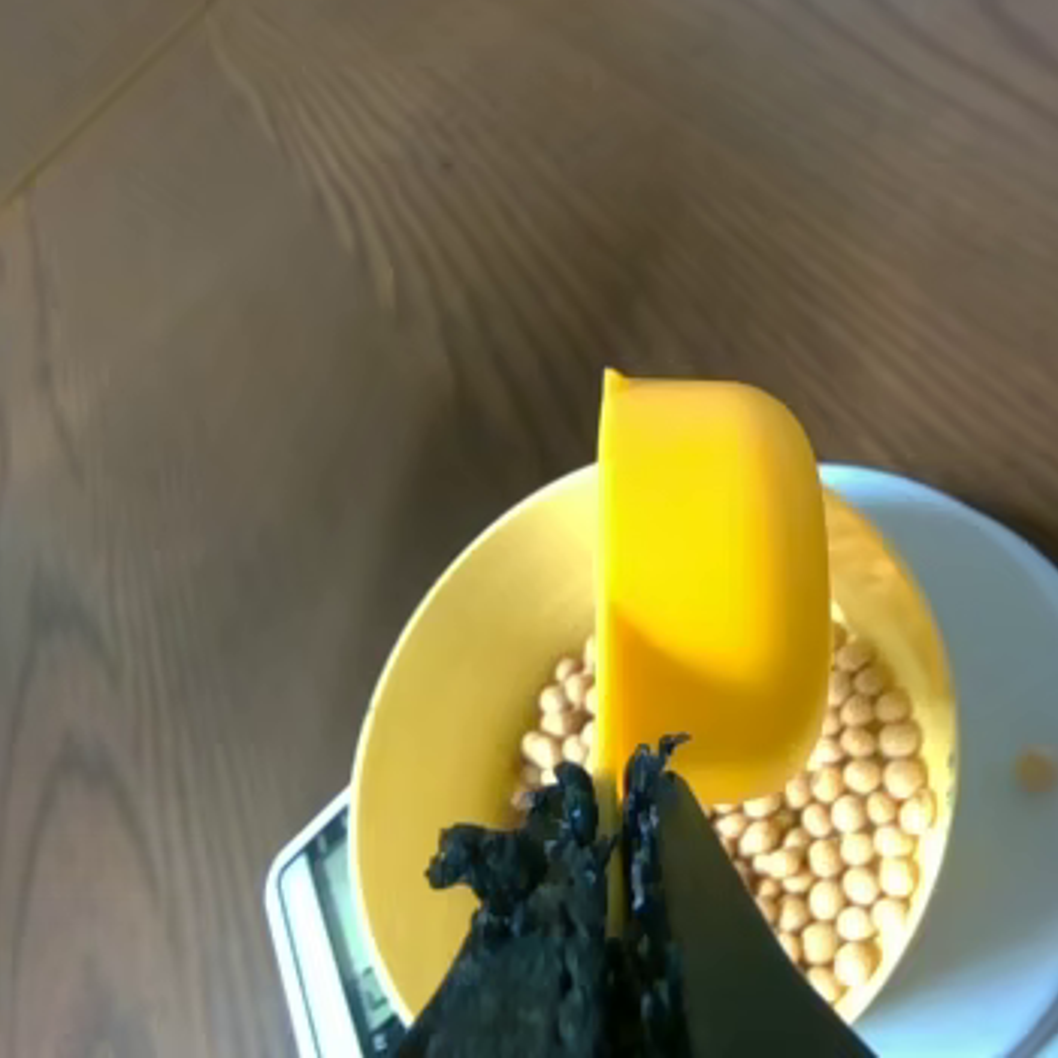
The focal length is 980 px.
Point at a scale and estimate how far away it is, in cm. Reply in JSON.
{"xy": [1005, 986], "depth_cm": 16.6}
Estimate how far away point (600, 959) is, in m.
0.067
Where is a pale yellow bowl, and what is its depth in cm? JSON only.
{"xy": [503, 621], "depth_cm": 21.9}
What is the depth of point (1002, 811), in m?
0.177
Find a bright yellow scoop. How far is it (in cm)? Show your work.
Location: (708, 615)
Edges: (600, 586), (826, 590)
Size in pixels = sqrt((826 - 600)^2 + (590 - 586)^2) = 226 px
Physical size ≈ 3.1 cm
Depth = focal length * physical size / size in pixels = 980 * 3.1 / 226 = 13.4 cm
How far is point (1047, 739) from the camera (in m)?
0.180
